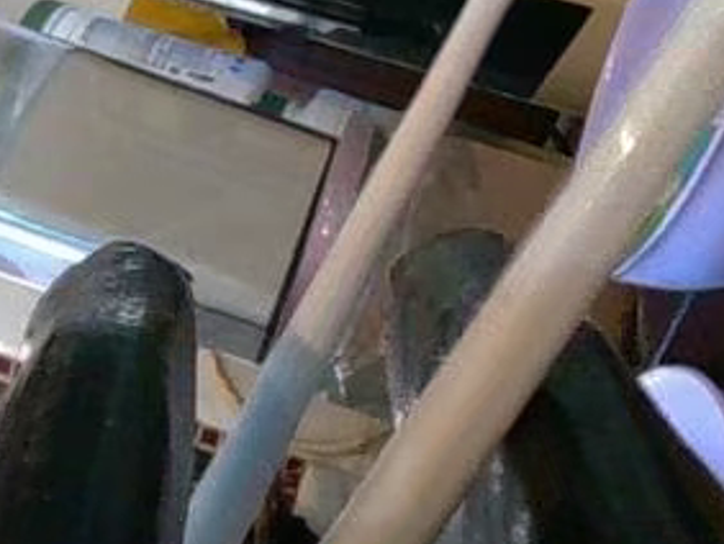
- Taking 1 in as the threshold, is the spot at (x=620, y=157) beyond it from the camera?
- yes
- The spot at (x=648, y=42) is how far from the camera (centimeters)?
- around 36.3 cm
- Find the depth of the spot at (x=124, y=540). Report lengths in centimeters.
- around 6.1 cm
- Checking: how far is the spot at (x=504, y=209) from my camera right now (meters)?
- around 0.440 m
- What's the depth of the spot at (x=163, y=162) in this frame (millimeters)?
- around 450 mm
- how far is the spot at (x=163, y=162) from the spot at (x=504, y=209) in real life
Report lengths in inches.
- around 5.8 in
